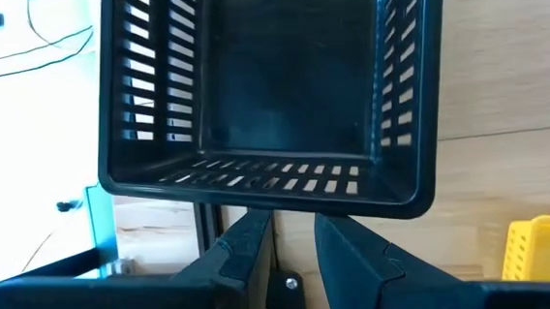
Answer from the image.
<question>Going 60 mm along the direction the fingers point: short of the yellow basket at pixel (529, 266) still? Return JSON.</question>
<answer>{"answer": true}</answer>
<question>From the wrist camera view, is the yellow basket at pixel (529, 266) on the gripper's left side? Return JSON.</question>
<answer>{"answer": false}</answer>
